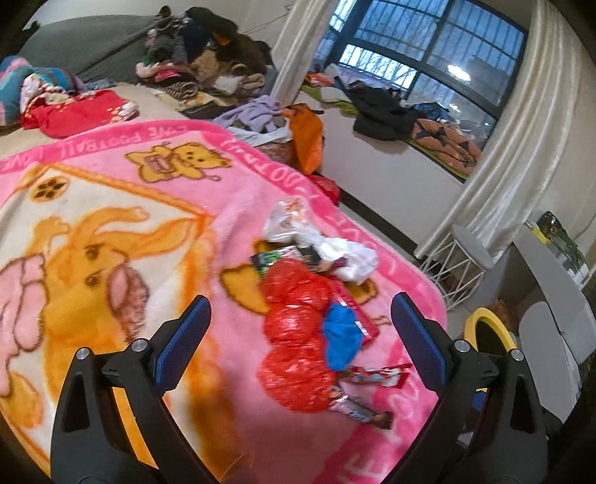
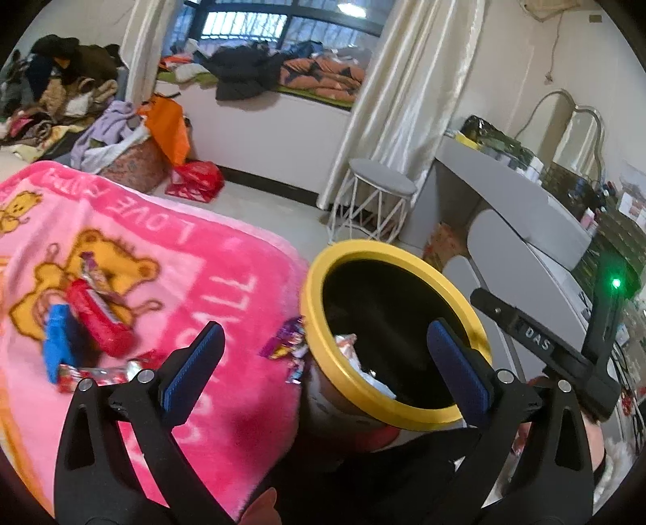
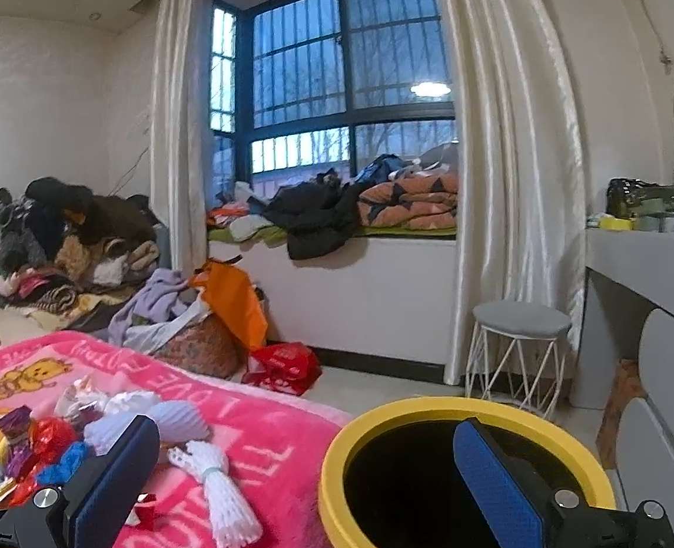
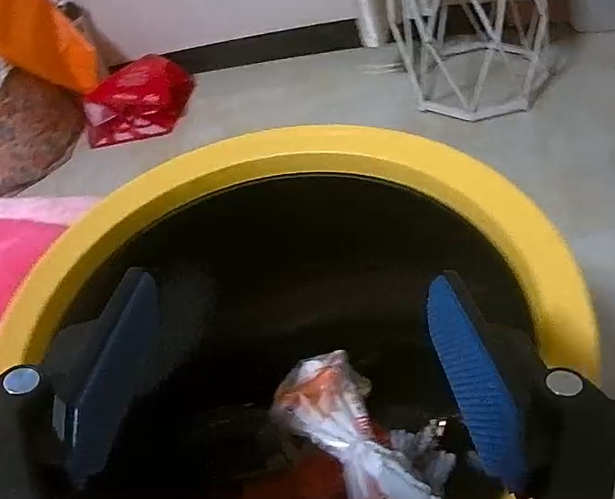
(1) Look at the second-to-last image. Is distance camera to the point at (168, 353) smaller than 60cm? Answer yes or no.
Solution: No
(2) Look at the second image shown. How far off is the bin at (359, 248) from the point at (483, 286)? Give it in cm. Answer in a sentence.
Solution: A string stretched from the point at (483, 286) to the bin at (359, 248) would measure 52.8cm.
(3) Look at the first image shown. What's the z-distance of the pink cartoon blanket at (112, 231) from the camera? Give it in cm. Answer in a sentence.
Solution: The z-distance from the camera to the pink cartoon blanket at (112, 231) is 21.9cm.
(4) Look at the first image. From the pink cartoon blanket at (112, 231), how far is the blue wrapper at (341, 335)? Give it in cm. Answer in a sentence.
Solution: The real-world distance between the pink cartoon blanket at (112, 231) and the blue wrapper at (341, 335) is approximately 29.2cm.
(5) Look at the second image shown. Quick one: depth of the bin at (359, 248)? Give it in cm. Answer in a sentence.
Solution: By my estimate, the bin at (359, 248) is 34.8cm from the camera.
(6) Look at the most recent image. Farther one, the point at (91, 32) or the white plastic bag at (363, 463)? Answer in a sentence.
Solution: In terms of distance to the camera, between the point at (91, 32) and the white plastic bag at (363, 463) the larger belongs to the point at (91, 32).
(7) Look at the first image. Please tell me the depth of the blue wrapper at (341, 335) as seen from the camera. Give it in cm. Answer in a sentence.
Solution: The blue wrapper at (341, 335) appears at a camera distance of 19.7cm.
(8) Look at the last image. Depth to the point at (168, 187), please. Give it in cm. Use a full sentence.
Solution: The camera's distance to the point at (168, 187) comes out to 28.8cm.
